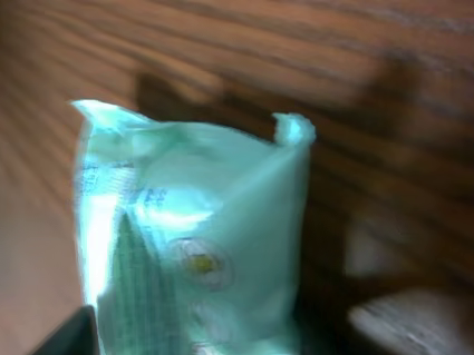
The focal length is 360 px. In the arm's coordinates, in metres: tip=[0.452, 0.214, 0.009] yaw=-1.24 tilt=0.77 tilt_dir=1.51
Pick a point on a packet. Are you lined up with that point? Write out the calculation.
Packet: pixel (199, 277)
Spot straight below the gripper: (183, 331)
Error right in the image ≈ 0.012 m
Error up in the image ≈ 0.020 m
Image right, in the arm's axes = (cos(yaw), sin(yaw)) = (cos(-1.24), sin(-1.24)) = (0.325, -0.946)
Image up, in the arm's axes = (-sin(yaw), cos(yaw)) = (0.946, 0.325)
Move = error right × image right + error up × image up = 0.012 × (0.325, -0.946) + 0.020 × (0.946, 0.325) = (0.023, -0.005) m
New position = tip + move = (0.452, 0.214) + (0.023, -0.005) = (0.475, 0.209) m
Distance to move = √(0.023² + (-0.005)²) = 0.024 m
Lined up (within 0.02 m)? 0.024 ≥ 0.02, so no
